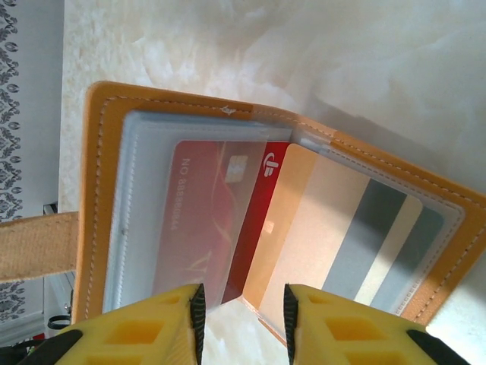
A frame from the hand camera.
When laying out callouts, which side of the wallet, right or left, is farther from the gripper?
A) right B) left
=> B
If a person looks straight into the lens, is the wallet on their right side relative to the red card near (254, 220)?
A) yes B) no
=> A
Would a student be correct in claiming the camera is closer to the tan card near (304, 242) than to the wallet?
A) yes B) no
=> B
